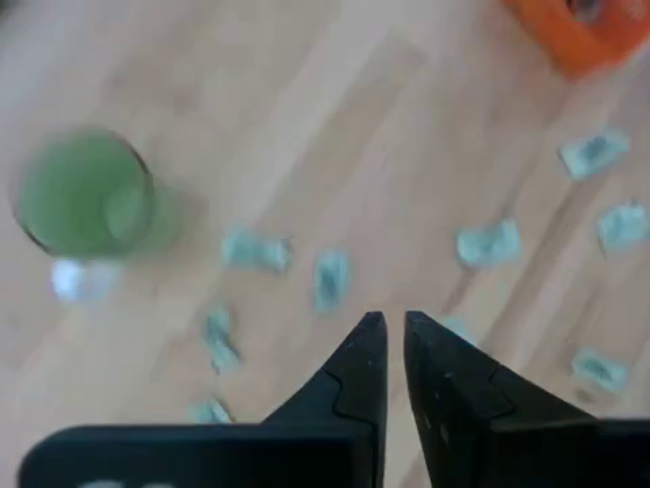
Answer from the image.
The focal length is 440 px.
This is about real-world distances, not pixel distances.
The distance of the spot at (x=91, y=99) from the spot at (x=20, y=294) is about 18.4 cm.
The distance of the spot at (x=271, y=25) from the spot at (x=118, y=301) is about 29.3 cm.
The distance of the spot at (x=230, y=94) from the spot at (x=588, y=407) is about 44.8 cm.
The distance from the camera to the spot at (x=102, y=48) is 41.7 cm.
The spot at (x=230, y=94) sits 41.7 cm from the camera.
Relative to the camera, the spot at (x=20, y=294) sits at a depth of 39.3 cm.
